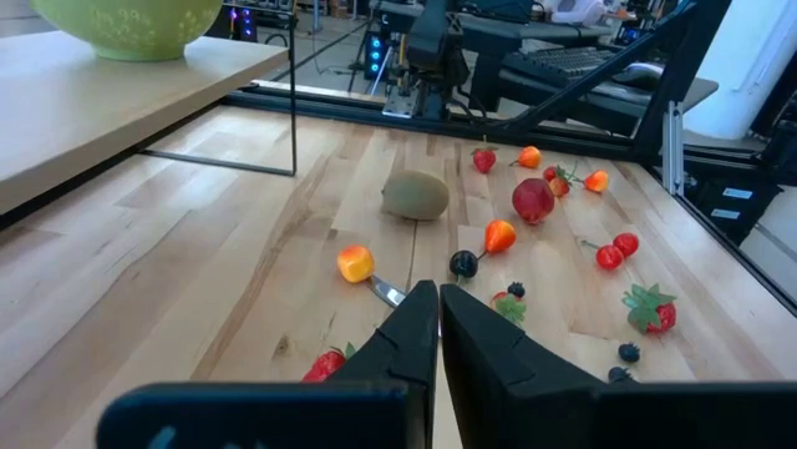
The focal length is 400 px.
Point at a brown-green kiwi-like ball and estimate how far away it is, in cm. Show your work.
Pixel: (414, 192)
Endpoints: (383, 189), (448, 200)
Apparent span = sqrt((448 - 383)^2 + (200 - 189)^2) = 66 px
Real span: about 7.1 cm
Distance = focal length * real span / apparent span = 400 * 7.1 / 66 = 43.0 cm
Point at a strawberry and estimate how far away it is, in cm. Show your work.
Pixel: (651, 316)
Endpoints: (649, 289), (649, 331)
Apparent span = 331 - 289 = 42 px
Real span: about 3.3 cm
Distance = focal length * real span / apparent span = 400 * 3.3 / 42 = 31.4 cm
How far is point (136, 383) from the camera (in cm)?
24.5
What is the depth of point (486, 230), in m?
0.412
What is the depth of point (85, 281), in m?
0.310
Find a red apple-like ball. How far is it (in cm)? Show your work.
Pixel: (532, 195)
Endpoints: (520, 183), (547, 214)
Apparent span = sqrt((547 - 520)^2 + (214 - 183)^2) = 41 px
Real span: about 4.6 cm
Distance = focal length * real span / apparent span = 400 * 4.6 / 41 = 44.9 cm
